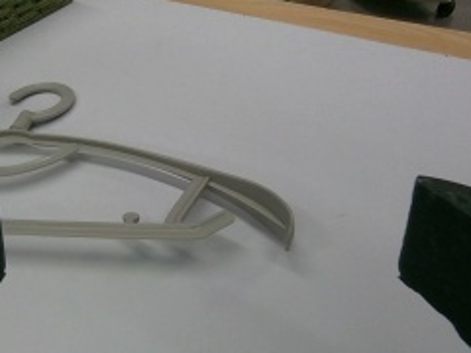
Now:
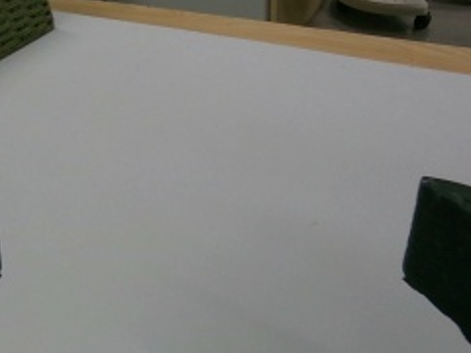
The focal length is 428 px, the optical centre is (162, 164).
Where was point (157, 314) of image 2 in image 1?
[178, 301]
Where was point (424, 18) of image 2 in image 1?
[448, 6]
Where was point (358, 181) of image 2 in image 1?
[387, 173]
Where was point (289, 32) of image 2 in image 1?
[316, 14]
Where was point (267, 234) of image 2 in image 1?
[292, 224]
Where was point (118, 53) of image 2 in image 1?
[139, 30]
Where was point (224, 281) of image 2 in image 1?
[247, 271]
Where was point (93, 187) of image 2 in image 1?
[112, 167]
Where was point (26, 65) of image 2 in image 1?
[43, 38]
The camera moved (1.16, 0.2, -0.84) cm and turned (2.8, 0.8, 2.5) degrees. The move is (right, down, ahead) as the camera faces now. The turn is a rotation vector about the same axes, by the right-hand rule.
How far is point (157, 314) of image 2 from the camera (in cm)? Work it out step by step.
In image 1: (178, 301)
Lens distortion: small
Corrected for the turn = (178, 301) rotated by (-2.8, -0.8, -2.5) degrees = (179, 324)
Disparity in x = 179 − 157 = 22 px
Pixels from centre = 179 − 162 = 17 px
Depth = (focal length × move right − pixels from centre × move ahead) / disparity = (428 × 1.16 − 17 × (-0.84)) / 22 = (496.48 − (-14.28)) / 22 = 510.76 / 22 = 23.2 cm
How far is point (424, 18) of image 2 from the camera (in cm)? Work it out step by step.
In image 1: (448, 6)
Lens distortion: small
Corrected for the turn = (448, 6) rotated by (-2.8, -0.8, -2.5) degrees = (428, 19)
Disparity in x = 428 − 424 = 4 px, too small to triangulate
Depth ≈ 167.8 cm
